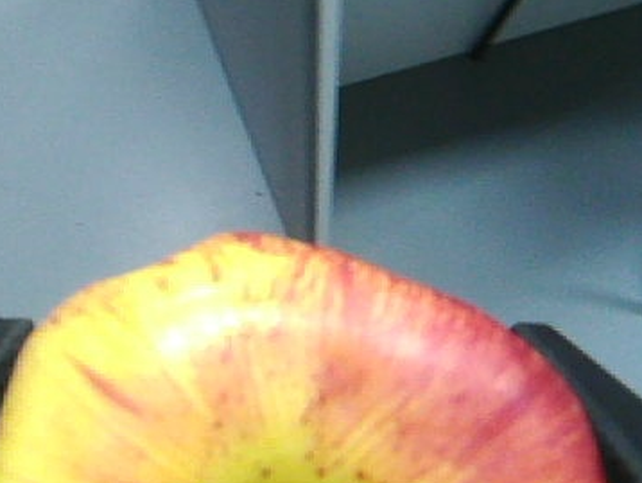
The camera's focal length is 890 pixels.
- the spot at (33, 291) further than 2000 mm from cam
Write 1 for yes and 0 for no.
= 0
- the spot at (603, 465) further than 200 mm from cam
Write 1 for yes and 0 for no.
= 0
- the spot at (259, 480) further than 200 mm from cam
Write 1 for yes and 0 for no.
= 0
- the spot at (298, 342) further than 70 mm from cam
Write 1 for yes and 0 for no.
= 1
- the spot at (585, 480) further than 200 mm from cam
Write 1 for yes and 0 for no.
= 0
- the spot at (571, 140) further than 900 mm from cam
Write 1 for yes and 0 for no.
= 1
